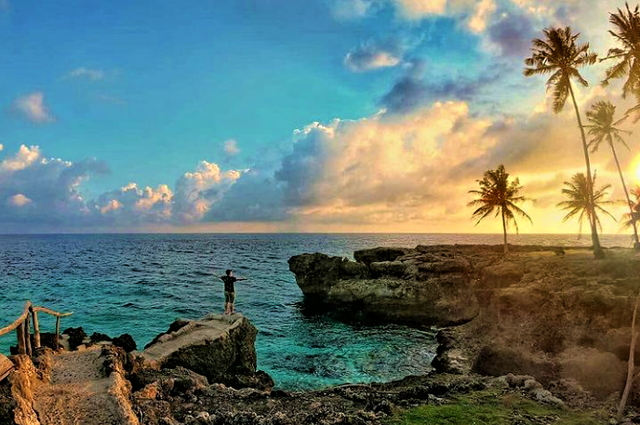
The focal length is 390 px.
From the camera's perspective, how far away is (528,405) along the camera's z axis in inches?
473

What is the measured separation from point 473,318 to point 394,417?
82.6 feet

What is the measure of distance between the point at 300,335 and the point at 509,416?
2347 cm

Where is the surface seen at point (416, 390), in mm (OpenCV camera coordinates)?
(3256, 6010, 13176)

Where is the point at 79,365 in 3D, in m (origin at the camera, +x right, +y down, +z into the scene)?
(-7.55, 4.82, 12.23)

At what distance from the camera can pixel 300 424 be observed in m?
10.4

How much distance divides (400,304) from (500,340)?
17.3m

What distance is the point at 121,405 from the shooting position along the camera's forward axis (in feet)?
32.0

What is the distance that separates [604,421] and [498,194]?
160 feet

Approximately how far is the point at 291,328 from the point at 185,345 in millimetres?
18627

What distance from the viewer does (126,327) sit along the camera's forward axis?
3302 centimetres

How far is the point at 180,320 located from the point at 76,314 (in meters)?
23.0

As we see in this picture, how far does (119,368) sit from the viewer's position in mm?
12260

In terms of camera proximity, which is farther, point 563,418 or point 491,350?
point 491,350

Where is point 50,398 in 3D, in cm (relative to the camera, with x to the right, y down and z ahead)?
(-687, 475, 994)

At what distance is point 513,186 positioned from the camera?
2197 inches

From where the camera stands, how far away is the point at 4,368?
875 cm

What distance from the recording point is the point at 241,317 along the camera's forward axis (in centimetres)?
2169

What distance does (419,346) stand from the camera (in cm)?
2810

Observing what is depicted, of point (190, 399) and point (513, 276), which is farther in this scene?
point (513, 276)

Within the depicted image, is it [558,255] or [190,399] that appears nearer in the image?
[190,399]

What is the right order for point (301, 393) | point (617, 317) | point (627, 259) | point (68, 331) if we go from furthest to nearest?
1. point (627, 259)
2. point (68, 331)
3. point (617, 317)
4. point (301, 393)

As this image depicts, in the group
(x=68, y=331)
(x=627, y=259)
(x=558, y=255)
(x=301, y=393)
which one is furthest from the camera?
(x=558, y=255)
